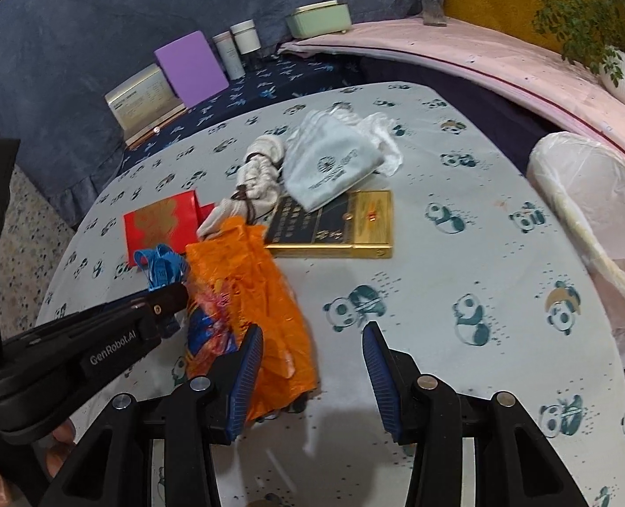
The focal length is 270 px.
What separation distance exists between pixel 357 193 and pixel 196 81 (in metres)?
0.78

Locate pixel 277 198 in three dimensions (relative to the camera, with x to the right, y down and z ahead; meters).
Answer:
(-0.030, -0.048, 0.233)

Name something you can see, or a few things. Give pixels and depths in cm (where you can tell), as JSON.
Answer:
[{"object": "white plastic bag", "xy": [598, 213]}, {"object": "tape", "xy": [162, 267], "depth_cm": 16.6}, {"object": "orange bag", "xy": [248, 293], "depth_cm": 16.4}]

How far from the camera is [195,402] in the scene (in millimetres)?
66

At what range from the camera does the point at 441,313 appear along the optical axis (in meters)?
0.15

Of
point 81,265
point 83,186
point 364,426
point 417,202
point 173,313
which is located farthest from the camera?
point 83,186

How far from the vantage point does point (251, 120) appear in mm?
398

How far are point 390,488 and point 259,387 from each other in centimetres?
8.8

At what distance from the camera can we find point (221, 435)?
61mm

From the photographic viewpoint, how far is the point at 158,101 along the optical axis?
0.71 metres

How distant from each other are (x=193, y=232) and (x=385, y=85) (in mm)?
375

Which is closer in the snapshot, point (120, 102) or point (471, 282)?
point (471, 282)

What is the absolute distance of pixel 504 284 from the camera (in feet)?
0.47

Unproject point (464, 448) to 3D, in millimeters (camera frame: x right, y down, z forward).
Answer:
(79, 100, 98)

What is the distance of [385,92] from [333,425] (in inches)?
16.72

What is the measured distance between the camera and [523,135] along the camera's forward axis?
398 mm

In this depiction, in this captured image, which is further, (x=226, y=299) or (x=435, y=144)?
(x=435, y=144)

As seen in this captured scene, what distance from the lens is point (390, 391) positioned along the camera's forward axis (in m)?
0.08
